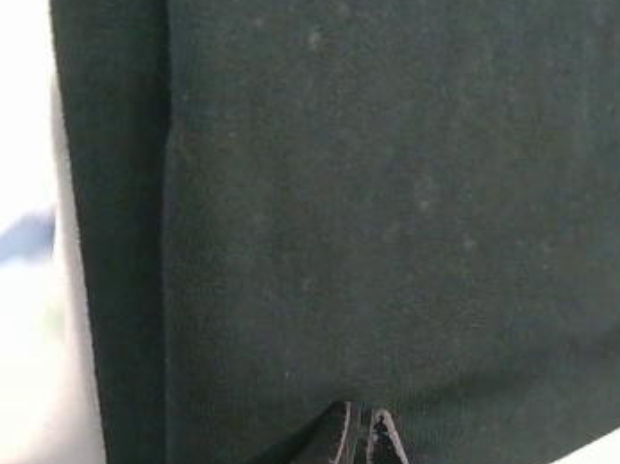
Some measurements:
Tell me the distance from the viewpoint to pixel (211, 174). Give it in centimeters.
approximately 12.3 cm
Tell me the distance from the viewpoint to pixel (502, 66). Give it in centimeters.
approximately 16.2 cm
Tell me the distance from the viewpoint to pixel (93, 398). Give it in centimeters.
approximately 11.9 cm
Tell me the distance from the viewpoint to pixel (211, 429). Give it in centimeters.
approximately 13.1 cm
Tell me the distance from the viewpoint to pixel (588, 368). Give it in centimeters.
approximately 20.6 cm
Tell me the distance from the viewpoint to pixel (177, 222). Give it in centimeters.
approximately 12.2 cm
